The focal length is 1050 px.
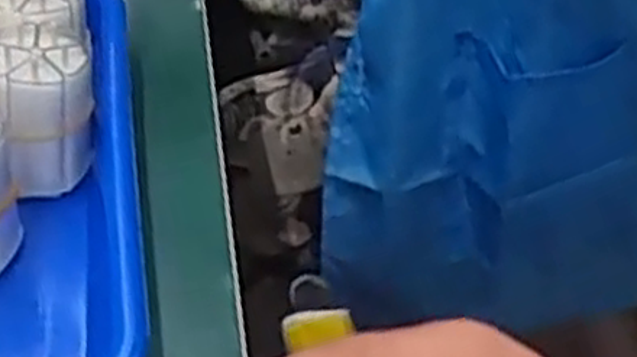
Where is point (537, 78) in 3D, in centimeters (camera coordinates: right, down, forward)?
(14.1, -6.5, 68.5)

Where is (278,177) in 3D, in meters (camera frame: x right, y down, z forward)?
(-0.029, -0.001, 0.765)

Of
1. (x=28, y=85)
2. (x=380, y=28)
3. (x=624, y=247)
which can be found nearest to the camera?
(x=28, y=85)

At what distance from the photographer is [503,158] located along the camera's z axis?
0.75m

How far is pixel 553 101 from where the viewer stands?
70.1 centimetres

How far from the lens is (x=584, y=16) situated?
2.193ft

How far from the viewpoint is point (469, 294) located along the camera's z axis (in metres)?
0.84

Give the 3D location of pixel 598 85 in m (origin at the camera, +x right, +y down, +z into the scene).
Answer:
(0.187, -0.062, 0.712)

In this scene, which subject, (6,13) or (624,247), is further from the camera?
(624,247)

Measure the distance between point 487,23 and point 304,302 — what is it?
1.699 feet

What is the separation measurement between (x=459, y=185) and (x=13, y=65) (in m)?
0.47

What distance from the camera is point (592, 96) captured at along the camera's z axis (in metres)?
0.71

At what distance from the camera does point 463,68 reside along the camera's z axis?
2.435 feet

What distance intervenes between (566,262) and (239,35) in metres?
0.34

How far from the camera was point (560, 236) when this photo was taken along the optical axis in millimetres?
823

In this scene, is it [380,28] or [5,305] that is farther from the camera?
[380,28]

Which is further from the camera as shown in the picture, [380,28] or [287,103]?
[287,103]

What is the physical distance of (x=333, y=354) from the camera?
0.688 ft

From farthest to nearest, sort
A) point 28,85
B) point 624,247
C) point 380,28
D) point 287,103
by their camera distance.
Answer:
point 624,247 > point 287,103 > point 380,28 > point 28,85

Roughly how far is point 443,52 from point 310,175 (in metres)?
0.13

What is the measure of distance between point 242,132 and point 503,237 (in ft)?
0.69

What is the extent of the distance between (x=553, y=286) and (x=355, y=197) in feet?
0.66

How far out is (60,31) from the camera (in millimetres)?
387
